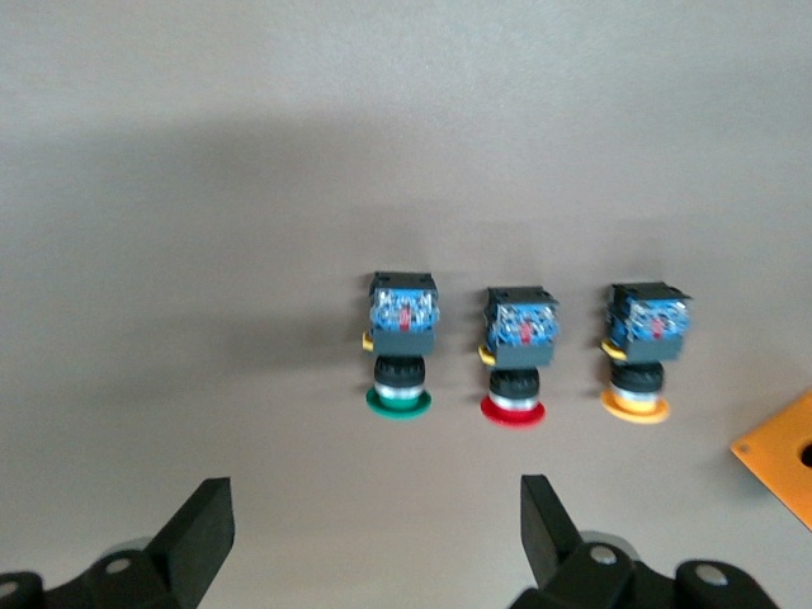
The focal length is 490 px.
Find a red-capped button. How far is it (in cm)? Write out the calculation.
Position in the image: (519, 354)
Edges: (506, 425), (525, 285)
Apparent size = √((525 - 506)² + (425 - 285)²) = 141 px
Actual size ≈ 8.1 cm
Depth = focal length × actual size / apparent size = 490 × 8.1 / 141 = 28.1 cm
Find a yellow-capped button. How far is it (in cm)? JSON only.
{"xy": [646, 349], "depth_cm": 27.0}
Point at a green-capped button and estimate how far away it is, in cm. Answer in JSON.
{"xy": [402, 344], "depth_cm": 26.0}
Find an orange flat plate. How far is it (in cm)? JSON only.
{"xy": [780, 476], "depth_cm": 30.4}
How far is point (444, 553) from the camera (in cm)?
36.1
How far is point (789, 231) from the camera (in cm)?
27.6
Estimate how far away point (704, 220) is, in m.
0.270
